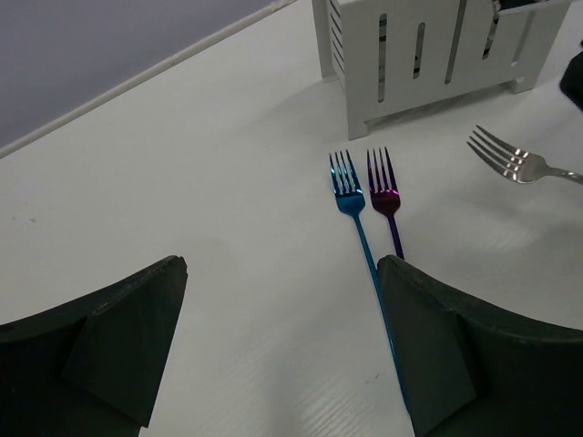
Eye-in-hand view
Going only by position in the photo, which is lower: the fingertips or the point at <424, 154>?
In the photo, the fingertips appear lower than the point at <424, 154>.
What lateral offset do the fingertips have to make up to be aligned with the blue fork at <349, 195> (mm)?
54 mm right, approximately.
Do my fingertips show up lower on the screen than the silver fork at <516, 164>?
Yes.
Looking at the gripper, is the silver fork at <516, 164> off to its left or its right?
I'd say right.
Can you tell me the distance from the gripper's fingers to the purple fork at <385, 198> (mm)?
Distance is 180 mm.
